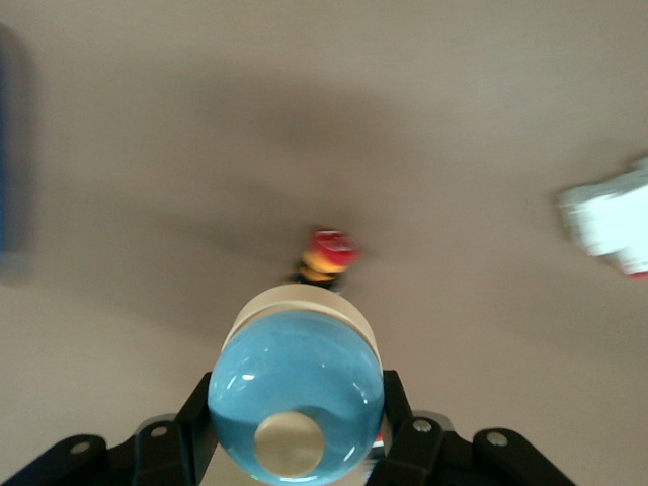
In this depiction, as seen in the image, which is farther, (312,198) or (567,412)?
(567,412)

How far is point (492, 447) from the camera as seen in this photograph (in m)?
0.10

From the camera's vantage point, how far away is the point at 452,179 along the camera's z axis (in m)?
0.30

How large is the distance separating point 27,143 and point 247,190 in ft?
0.70

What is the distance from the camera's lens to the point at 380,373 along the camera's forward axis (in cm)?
12.7

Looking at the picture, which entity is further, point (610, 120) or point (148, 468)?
point (610, 120)

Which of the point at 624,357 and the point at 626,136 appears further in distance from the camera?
the point at 624,357

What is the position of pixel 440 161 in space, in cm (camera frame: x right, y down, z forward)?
(8.8, -6.4, 30.2)

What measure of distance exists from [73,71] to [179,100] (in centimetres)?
9.7

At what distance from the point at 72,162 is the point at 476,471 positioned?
15.71 inches

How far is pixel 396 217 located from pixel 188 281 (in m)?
0.21

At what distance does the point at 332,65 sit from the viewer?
0.957 feet

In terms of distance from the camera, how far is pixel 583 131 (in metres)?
0.28

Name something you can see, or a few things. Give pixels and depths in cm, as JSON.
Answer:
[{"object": "blue dome", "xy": [296, 390], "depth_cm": 11.2}]

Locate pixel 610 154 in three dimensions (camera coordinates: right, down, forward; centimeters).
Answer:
(20.4, -6.5, 28.0)

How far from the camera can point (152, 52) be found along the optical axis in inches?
12.25

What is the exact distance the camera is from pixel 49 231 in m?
0.39

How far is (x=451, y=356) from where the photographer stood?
1.181ft
